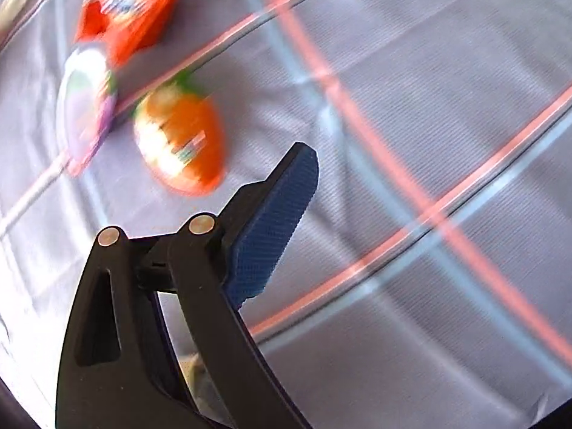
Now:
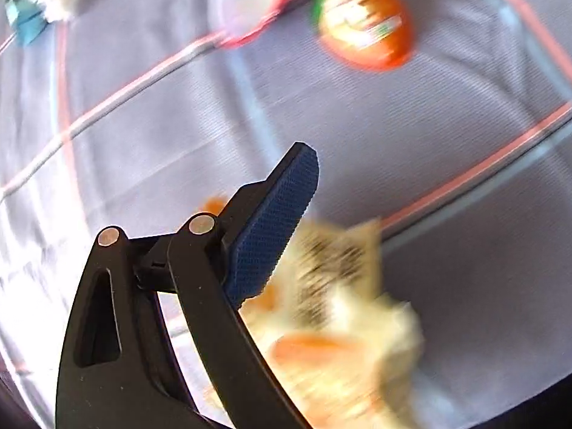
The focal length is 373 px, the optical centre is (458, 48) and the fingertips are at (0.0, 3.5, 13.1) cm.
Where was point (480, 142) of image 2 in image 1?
[296, 279]
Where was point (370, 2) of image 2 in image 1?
[168, 126]
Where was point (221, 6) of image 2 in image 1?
[65, 126]
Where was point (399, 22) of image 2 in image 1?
[202, 143]
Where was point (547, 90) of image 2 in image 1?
[376, 215]
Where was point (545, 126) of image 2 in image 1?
[371, 260]
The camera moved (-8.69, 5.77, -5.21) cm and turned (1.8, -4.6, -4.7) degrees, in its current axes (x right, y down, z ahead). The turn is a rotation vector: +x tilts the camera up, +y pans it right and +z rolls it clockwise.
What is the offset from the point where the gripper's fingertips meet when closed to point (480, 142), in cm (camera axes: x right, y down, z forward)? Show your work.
Same point in image 1: (296, 279)
Lens distortion: too large to triangulate
Estimated depth: about 19.7 cm
Right of the camera = (x - centre x) * depth / focal length = (480 - 458) * 19.7 / 373 = 1.2 cm
Down from the camera = (y - centre y) * depth / focal length = (142 - 48) * 19.7 / 373 = 5.0 cm
Offset = (right, down, depth) - fingertips = (1.2, 5.0, 19.7) - (0.0, 3.5, 13.1) = (1.2, 1.5, 6.6) cm
Between the fingers? no
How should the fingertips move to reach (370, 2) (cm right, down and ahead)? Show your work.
Same point in image 1: (168, 126)
Lens distortion: too large to triangulate
Estimated depth: about 20.3 cm
Right of the camera = (x - centre x) * depth / focal length = (370 - 458) * 20.3 / 373 = -4.8 cm
Down from the camera = (y - centre y) * depth / focal length = (2 - 48) * 20.3 / 373 = -2.5 cm
Offset = (right, down, depth) - fingertips = (-4.8, -2.5, 20.3) - (0.0, 3.5, 13.1) = (-4.8, -6.0, 7.2) cm
Between the fingers? no
